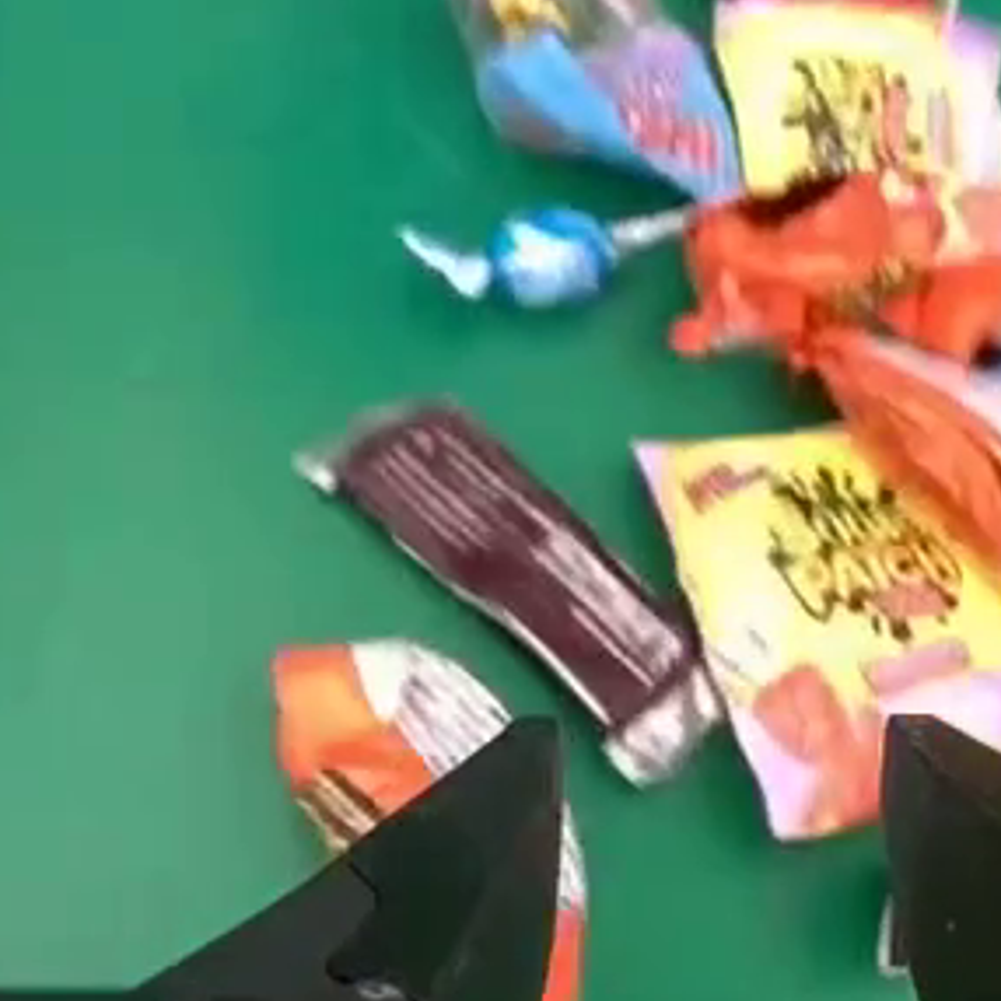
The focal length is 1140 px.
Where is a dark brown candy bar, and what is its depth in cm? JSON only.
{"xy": [418, 467], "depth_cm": 20.6}
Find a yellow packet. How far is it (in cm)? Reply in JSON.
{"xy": [869, 624], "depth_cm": 20.5}
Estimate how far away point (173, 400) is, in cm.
20.9
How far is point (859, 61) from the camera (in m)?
0.27
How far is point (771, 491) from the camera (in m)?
0.22
